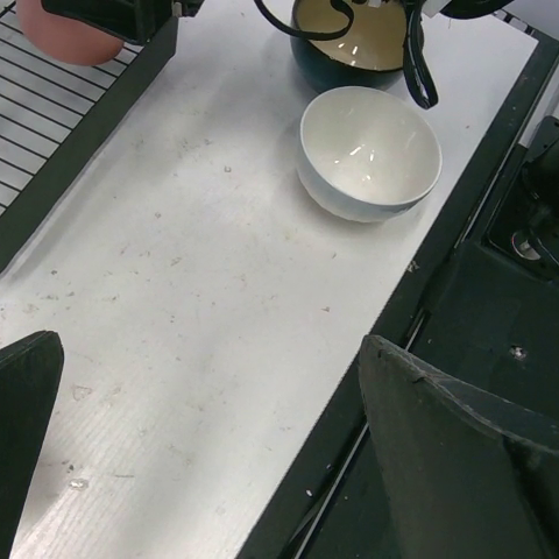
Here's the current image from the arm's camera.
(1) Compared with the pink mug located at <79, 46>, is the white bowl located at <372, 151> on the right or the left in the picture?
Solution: right
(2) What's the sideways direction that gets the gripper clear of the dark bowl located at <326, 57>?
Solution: left
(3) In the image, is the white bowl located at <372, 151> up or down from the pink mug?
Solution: down
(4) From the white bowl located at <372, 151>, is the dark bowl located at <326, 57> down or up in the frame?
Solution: up
